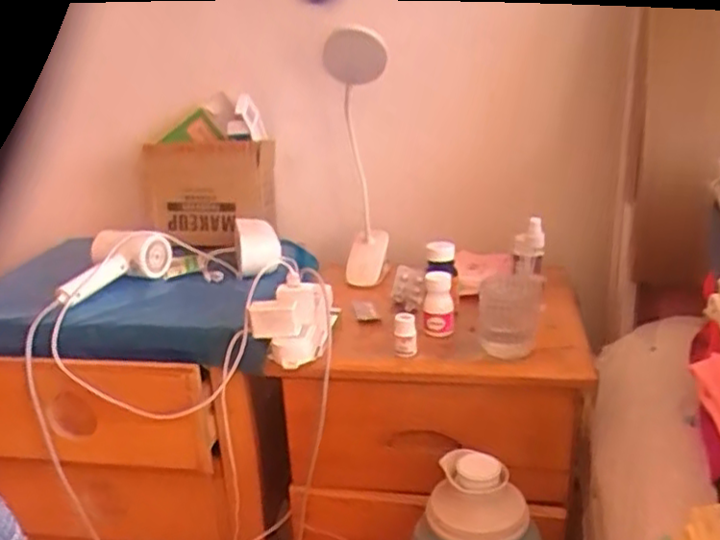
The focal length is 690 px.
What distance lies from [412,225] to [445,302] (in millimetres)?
495

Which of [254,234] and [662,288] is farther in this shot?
[254,234]

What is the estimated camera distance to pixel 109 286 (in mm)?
1041

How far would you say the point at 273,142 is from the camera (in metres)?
1.249

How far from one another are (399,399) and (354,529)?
0.217m

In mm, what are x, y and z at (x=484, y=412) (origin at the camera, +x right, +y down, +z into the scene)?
(153, 176, 855)

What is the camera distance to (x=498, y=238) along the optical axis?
111.8 cm

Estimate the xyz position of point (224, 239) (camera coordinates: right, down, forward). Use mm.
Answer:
(-237, -53, 1216)

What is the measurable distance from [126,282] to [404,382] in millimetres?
462

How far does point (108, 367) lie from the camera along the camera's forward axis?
91.3 centimetres

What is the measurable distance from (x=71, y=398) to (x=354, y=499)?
40.6 cm

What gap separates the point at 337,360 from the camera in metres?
0.900

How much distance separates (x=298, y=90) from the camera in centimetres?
111.3

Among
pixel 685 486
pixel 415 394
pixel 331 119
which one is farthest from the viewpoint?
pixel 331 119

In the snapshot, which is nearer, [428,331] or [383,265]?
[428,331]

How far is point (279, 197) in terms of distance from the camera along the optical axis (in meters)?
1.289

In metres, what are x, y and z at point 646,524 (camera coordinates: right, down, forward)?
(0.289, 0.257, 0.701)

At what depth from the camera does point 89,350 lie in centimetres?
94.2

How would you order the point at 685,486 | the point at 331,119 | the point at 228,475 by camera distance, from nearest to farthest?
1. the point at 685,486
2. the point at 228,475
3. the point at 331,119

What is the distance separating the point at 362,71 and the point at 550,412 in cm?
54.5

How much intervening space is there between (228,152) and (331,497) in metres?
0.605

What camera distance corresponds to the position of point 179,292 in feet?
3.347

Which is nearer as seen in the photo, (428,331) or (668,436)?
(668,436)
